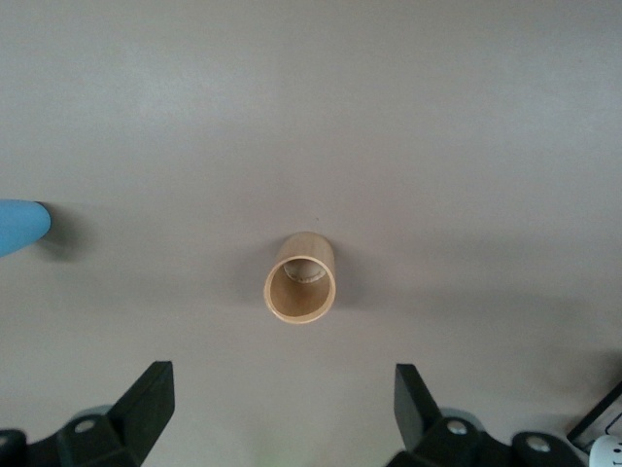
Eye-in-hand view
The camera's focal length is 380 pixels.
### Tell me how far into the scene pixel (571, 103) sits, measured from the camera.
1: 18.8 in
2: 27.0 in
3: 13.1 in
1

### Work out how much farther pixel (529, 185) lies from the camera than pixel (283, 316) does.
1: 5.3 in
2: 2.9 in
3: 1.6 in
2

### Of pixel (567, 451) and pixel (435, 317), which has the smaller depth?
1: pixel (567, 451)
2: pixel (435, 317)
1

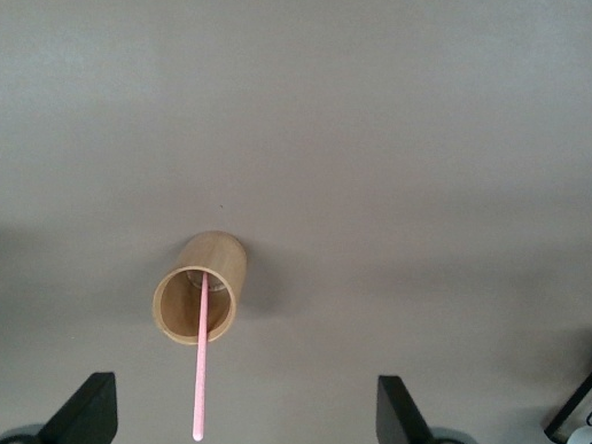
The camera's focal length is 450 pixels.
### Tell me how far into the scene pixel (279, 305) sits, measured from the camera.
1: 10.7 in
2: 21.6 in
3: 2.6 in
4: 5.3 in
2

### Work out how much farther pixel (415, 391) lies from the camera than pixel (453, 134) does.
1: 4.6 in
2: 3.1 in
2

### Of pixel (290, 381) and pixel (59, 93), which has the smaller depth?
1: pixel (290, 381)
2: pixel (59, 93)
2

